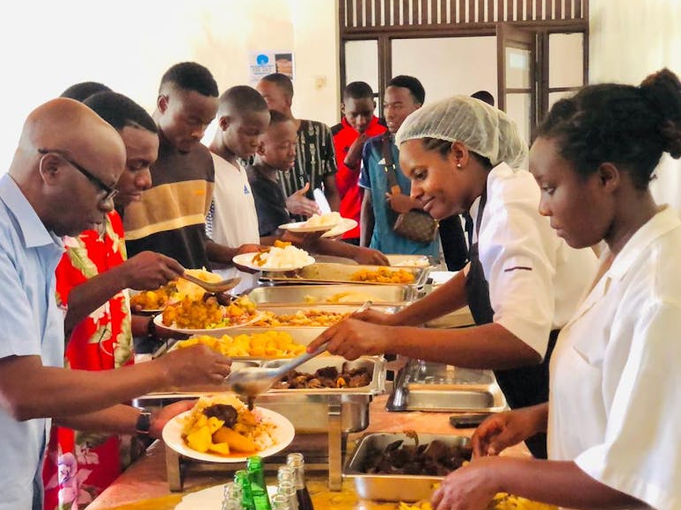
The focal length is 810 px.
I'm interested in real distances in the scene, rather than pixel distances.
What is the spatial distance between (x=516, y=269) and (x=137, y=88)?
125 inches

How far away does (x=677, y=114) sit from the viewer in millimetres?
1185

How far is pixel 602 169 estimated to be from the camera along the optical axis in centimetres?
119

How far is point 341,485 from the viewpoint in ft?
5.39

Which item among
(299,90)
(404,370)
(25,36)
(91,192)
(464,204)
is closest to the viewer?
(91,192)

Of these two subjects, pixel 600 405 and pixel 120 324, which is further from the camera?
pixel 120 324

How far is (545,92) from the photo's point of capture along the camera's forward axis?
6938 millimetres

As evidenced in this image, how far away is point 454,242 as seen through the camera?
4440mm

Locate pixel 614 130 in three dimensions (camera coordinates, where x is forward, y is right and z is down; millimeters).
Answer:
(1178, 400, -182)

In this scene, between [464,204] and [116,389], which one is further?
[464,204]

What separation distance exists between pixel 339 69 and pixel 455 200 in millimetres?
4936

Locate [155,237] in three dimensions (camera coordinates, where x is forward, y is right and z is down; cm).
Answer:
(278, -64, -6)

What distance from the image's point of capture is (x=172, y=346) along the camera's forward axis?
228 cm

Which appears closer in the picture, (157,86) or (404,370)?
(404,370)

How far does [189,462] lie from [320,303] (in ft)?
4.27

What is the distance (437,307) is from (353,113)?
3125mm

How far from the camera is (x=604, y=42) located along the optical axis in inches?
242

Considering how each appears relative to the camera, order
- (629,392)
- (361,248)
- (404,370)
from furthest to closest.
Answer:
1. (361,248)
2. (404,370)
3. (629,392)

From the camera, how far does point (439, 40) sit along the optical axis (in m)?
7.58

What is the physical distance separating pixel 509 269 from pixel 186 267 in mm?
1513

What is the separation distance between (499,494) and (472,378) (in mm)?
1038

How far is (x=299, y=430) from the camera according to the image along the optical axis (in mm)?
1711

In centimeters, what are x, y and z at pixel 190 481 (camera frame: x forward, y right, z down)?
(170, -32, 48)
